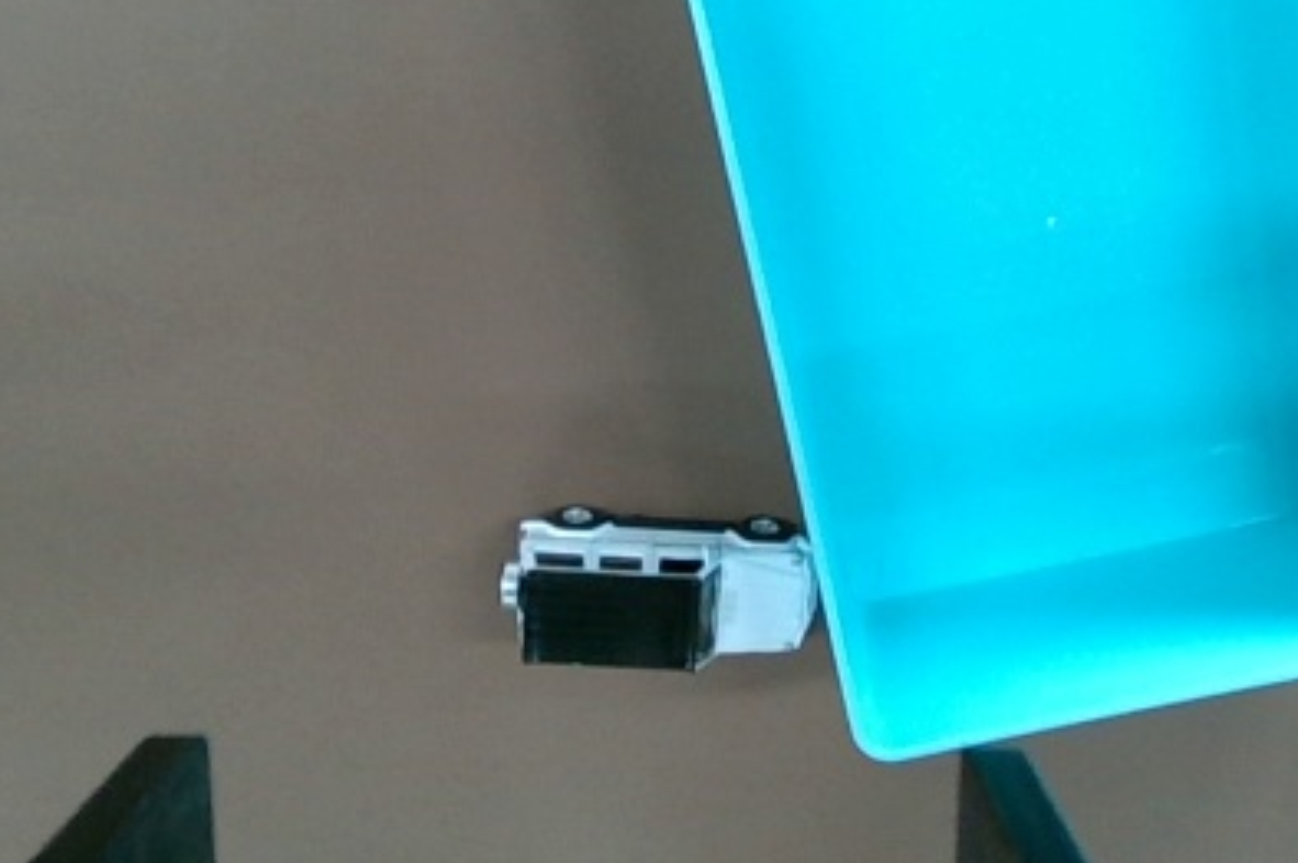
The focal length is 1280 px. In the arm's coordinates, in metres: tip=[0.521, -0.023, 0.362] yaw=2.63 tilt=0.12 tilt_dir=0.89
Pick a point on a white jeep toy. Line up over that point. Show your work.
White jeep toy: at (653, 591)
Spot straight below the gripper: (661, 241)
Error right in the image ≈ -0.004 m
Error up in the image ≈ -0.135 m
Image right, in the arm's axes = (cos(yaw), sin(yaw)) = (cos(2.63), sin(2.63)) = (-0.872, 0.490)
Image up, in the arm's axes = (-sin(yaw), cos(yaw)) = (-0.490, -0.872)
Move = error right × image right + error up × image up = -0.004 × (-0.872, 0.490) + (-0.135) × (-0.490, -0.872) = (0.070, 0.116) m
Goal = tip + move = (0.521, -0.023) + (0.070, 0.116) = (0.591, 0.093) m
Length of the move = √(0.070² + 0.116²) = 0.135 m
Lined up already (within 0.02 m)? 0.135 ≥ 0.02, so no
